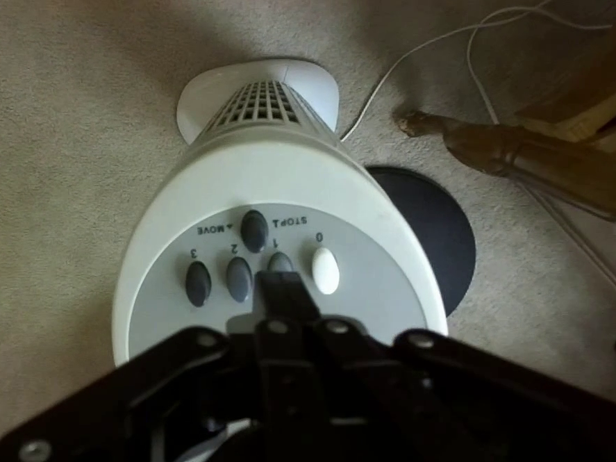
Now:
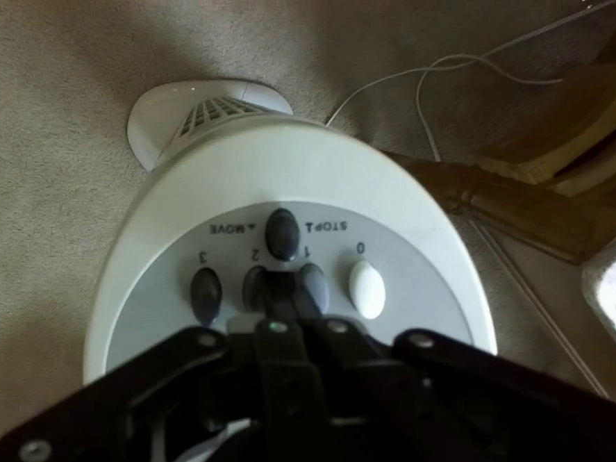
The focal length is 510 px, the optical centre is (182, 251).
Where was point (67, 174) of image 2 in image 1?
[124, 163]
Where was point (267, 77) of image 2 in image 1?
[309, 52]
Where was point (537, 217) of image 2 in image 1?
[576, 176]
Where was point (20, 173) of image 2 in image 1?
[82, 166]
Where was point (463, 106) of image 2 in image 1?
[519, 60]
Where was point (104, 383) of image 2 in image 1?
on the gripper
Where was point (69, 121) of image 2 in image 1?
[123, 114]
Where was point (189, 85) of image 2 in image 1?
[233, 69]
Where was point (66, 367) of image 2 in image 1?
hidden
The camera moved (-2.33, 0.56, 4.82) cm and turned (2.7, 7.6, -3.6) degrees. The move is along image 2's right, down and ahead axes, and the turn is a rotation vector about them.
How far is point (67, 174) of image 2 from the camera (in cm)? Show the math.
In image 1: (124, 163)
Lens distortion: small
Corrected for the turn = (124, 163) rotated by (-2.7, -7.6, 3.6) degrees = (60, 180)
Disparity in x = 60 − 67 = -7 px, too small to triangulate
Depth by eye ≈ 89.9 cm
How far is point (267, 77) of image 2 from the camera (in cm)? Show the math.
In image 1: (309, 52)
Lens distortion: small
Corrected for the turn = (309, 52) rotated by (-2.7, -7.6, 3.6) degrees = (249, 90)
Disparity in x = 249 − 267 = -18 px
Pixels from centre = 249 − 182 = 67 px
Depth = (focal length × move right − pixels from centre × move ahead) / disparity = (510 × (-2.33) − 67 × 4.82) / (-18) = (-1188.3 − 322.94) / (-18) = -1511.24 / (-18) = 84.0 cm
